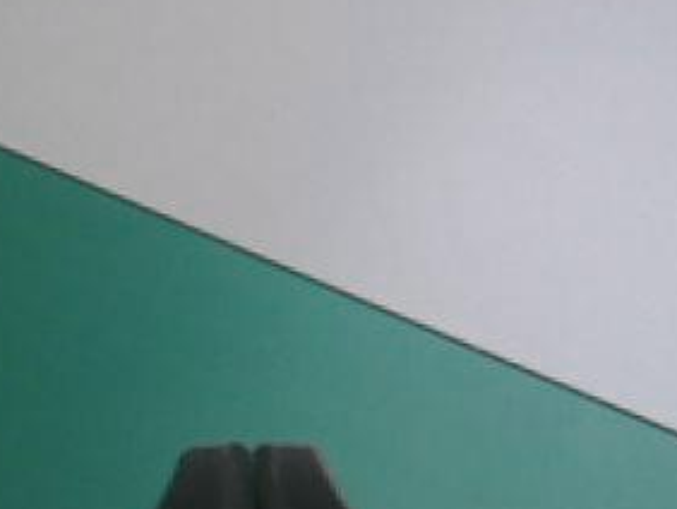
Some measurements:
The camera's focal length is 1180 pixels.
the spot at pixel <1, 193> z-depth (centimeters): 42.9
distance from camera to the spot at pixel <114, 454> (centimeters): 37.0
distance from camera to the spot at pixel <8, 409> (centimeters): 37.4
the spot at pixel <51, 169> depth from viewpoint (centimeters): 43.8
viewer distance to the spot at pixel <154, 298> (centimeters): 41.0
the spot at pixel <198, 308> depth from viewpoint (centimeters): 41.1
